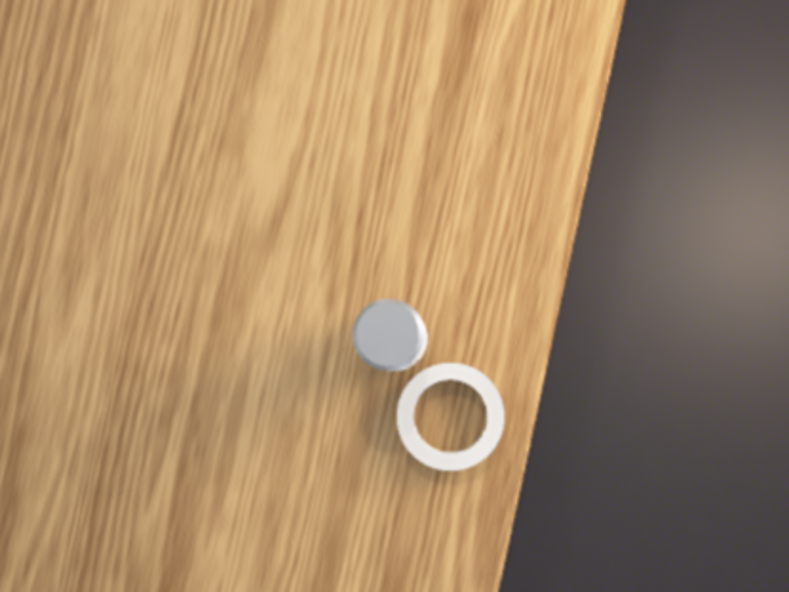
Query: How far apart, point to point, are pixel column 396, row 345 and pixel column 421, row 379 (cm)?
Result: about 10.5 centimeters
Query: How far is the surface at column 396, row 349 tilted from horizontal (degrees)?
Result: about 0°
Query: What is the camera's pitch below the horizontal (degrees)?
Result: about 85°
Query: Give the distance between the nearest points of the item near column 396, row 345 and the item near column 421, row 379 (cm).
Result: about 1.1 centimeters
